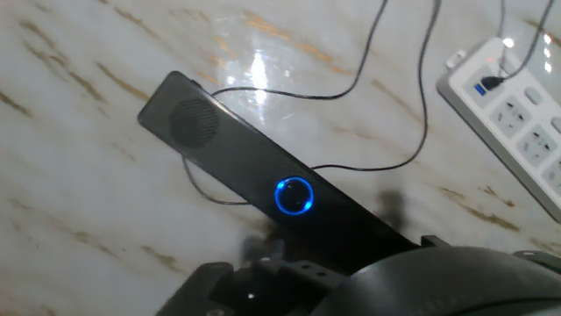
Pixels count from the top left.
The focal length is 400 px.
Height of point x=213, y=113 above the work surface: 59 millimetres.
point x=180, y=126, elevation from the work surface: 60 millimetres.
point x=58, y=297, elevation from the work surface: 0 millimetres.
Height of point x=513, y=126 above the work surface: 31 millimetres.
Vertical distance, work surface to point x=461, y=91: 30 millimetres.
